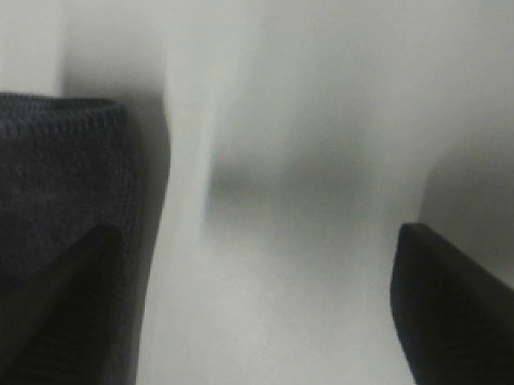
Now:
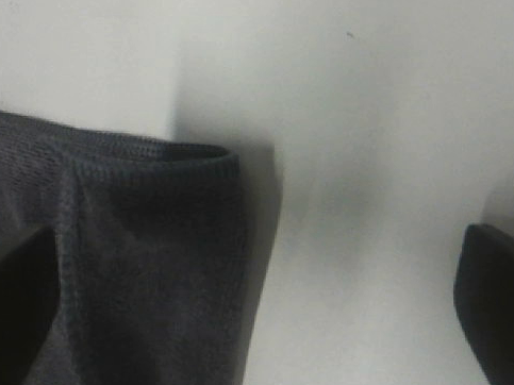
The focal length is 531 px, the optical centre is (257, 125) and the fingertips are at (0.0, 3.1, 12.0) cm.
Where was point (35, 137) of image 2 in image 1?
out of view
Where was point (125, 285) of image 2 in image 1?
[15, 239]
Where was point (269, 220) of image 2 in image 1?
[161, 166]
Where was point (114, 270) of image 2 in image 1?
[3, 225]
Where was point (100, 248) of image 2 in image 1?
out of view
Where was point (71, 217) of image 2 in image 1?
out of view
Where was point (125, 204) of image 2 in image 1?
[4, 156]
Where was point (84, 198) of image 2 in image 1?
out of view
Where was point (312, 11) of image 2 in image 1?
out of view
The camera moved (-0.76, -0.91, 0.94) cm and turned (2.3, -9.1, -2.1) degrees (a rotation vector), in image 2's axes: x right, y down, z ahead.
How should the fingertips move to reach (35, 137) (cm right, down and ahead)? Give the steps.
Match in image 1: out of view, so can't triangulate
Depth ≈ 19.1 cm
Right of the camera = (x - centre x) * depth / focal length = (35 - 257) * 19.1 / 531 = -8.0 cm
Down from the camera = (y - centre y) * depth / focal length = (137 - 125) * 19.1 / 531 = 0.4 cm
From the fingertips = (right, down, depth) - fingertips = (-8.0, 0.4, 19.1) - (0.0, 3.1, 12.0) = (-8.0, -2.7, 7.1) cm
Between the fingers? no
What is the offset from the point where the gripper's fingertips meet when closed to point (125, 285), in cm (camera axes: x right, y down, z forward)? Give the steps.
Match in image 1: (15, 239)
Lens distortion: small
With the camera's turn undone = (15, 239) rotated by (-2.3, 9.1, 2.1) degrees = (105, 247)
Shift in y = 247 - 285 = -38 px
Pixels from centre = 247 - 125 = 122 px
Depth = (focal length * move down - pixels from centre * move ahead) / shift = (531 * (-0.91) - 122 * 0.94) / (-38) = (-483.21 - 114.68) / (-38) = -597.89 / (-38) = 15.7 cm
Right of the camera = (x - centre x) * depth / focal length = (125 - 257) * 15.7 / 531 = -3.9 cm
Down from the camera = (y - centre y) * depth / focal length = (285 - 125) * 15.7 / 531 = 4.7 cm
From the fingertips = (right, down, depth) - fingertips = (-3.9, 4.7, 15.7) - (0.0, 3.1, 12.0) = (-3.9, 1.6, 3.7) cm
Between the fingers? no
